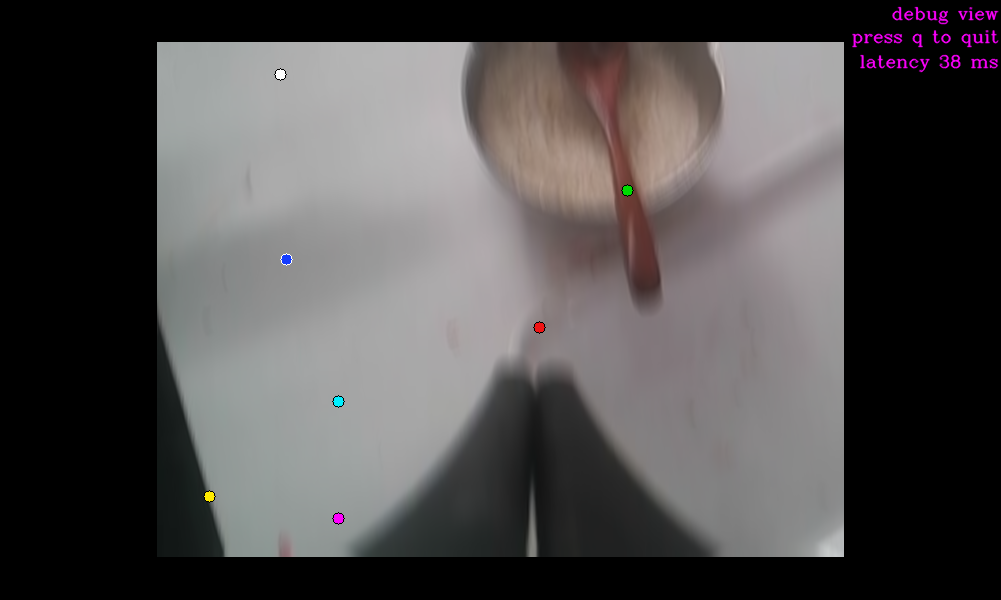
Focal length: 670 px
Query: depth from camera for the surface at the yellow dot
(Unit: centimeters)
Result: 38.3
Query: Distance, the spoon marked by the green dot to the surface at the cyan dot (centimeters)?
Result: 19.8
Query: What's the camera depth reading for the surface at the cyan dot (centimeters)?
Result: 38.8
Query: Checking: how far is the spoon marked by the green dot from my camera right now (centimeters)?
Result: 32.0
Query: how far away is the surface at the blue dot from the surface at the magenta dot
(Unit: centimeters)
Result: 15.2
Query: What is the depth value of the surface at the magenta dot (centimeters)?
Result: 37.3
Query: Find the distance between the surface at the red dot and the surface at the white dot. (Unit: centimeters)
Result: 24.0
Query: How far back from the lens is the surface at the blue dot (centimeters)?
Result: 41.2
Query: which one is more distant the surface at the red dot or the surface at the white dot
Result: surface at the white dot
